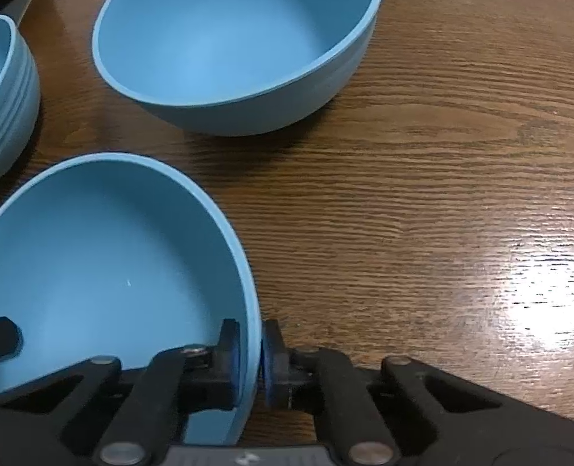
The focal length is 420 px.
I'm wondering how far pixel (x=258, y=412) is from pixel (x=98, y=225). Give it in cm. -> 11.3 cm
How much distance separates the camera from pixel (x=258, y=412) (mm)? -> 186 mm
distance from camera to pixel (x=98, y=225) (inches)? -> 6.8 in
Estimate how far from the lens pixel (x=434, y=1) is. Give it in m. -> 0.247 m
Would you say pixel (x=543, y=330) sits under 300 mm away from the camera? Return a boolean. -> True
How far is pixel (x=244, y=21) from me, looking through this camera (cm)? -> 24.9 cm
